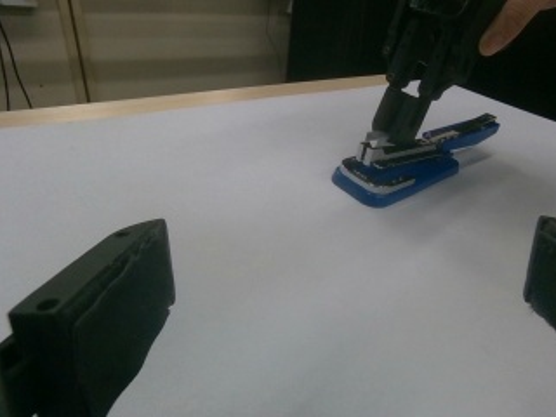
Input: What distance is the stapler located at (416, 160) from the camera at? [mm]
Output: Looks like 324 mm.
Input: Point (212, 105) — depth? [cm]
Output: It's 43.7 cm away.
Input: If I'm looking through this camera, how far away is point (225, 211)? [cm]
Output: Maybe 27.5 cm.
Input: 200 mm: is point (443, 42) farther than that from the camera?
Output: Yes.
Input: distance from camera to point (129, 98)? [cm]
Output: Depth: 149.9 cm.
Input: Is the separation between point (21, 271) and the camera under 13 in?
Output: Yes.
